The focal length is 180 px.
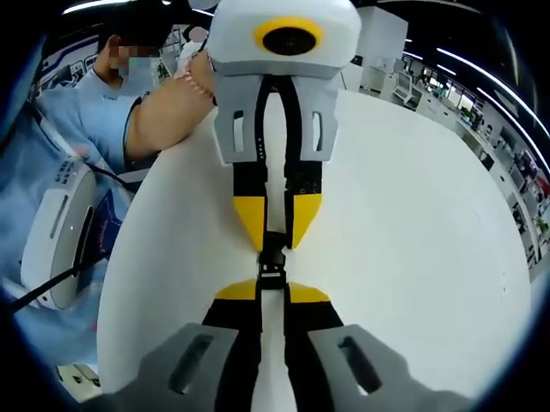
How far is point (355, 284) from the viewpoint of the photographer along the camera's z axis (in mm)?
126

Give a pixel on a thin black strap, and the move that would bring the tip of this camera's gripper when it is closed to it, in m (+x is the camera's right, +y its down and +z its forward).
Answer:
(272, 257), offset (-0.013, -0.016, 0.001)

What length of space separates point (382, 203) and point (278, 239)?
5.08 inches

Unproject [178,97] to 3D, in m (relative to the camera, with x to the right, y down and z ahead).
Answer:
(-0.117, -0.130, 0.169)

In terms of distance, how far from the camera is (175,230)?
14.7 centimetres

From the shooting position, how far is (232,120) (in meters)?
0.093

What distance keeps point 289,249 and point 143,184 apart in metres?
0.188

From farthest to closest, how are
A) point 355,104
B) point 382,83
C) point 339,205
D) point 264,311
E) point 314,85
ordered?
1. point 382,83
2. point 355,104
3. point 339,205
4. point 264,311
5. point 314,85

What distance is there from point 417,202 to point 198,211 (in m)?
0.263

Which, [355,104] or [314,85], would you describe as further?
[355,104]

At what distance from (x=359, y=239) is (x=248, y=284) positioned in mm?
109

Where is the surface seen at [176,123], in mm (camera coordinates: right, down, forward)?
(-129, -106, 195)

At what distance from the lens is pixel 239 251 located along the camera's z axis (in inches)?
5.54

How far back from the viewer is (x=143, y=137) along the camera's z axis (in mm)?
197

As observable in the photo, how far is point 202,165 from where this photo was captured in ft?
0.666

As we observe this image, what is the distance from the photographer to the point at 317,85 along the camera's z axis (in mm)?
87

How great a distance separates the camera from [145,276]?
0.382 ft

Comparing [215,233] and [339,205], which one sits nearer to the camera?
[215,233]
